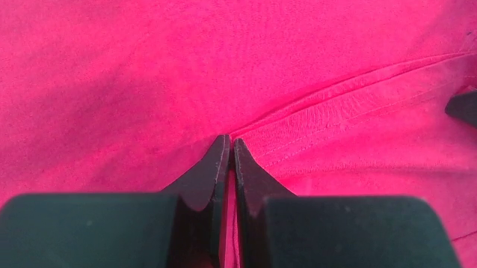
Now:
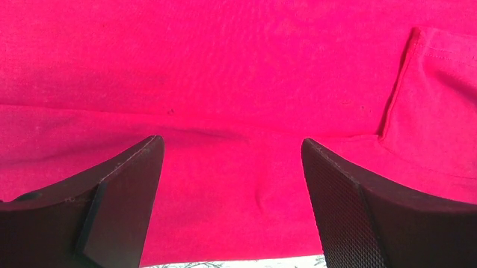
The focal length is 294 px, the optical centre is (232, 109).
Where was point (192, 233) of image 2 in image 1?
out of view
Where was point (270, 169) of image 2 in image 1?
out of view
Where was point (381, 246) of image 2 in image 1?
on the gripper
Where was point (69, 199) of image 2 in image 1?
on the gripper
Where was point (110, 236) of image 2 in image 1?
on the gripper
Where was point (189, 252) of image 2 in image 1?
out of view
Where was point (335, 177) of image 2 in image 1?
on the gripper
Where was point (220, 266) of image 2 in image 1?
out of view
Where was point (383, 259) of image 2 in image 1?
on the gripper
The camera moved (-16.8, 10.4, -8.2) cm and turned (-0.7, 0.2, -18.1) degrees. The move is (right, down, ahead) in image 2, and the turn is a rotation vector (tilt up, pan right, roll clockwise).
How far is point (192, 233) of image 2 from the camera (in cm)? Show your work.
Same point in image 1: out of view, so can't triangulate
Estimated depth ≈ 22.2 cm
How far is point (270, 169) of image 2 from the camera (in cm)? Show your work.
Same point in image 1: out of view, so can't triangulate
Estimated depth ≈ 22.9 cm
